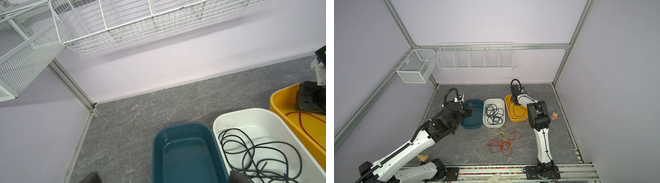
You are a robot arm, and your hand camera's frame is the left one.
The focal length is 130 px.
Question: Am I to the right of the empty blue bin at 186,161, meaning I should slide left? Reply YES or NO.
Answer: NO

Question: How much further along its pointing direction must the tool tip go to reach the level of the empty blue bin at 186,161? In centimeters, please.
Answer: Roughly 20.1 cm

